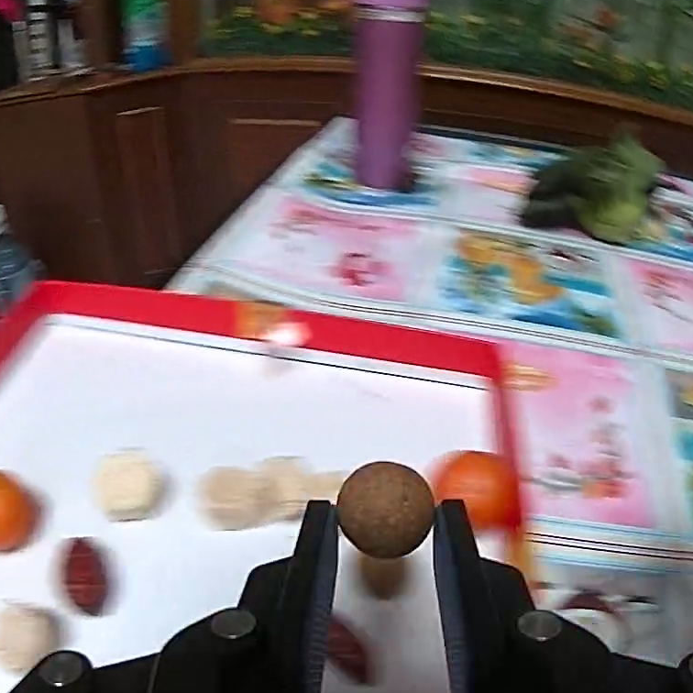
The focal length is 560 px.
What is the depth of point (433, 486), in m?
0.209
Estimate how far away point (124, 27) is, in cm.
112.2
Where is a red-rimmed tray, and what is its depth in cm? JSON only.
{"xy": [83, 375], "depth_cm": 25.8}
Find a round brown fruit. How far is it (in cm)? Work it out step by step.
Position in the image: (384, 503)
Opposite edges: (338, 510), (434, 510)
Span in pixels = 434 - 338 = 96 px
Physical span ≈ 2.0 cm
Distance = focal length * physical span / span in pixels = 560 * 2.0 / 96 = 11.7 cm
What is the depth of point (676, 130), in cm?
108.5
